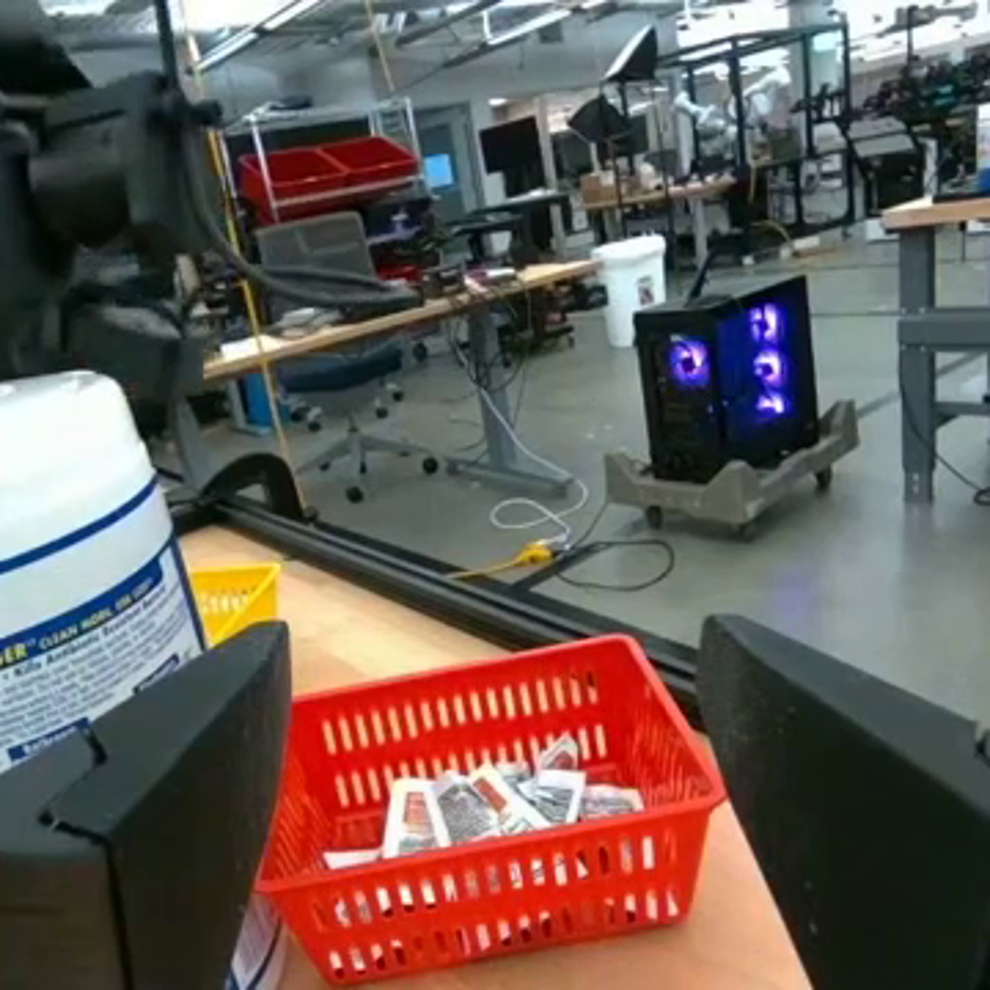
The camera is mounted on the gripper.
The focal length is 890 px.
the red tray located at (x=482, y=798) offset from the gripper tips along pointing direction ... 17.8cm
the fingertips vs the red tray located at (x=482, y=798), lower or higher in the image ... higher
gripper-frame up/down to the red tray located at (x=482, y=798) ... down: 16.7cm
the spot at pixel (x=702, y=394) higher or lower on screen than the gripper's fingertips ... higher
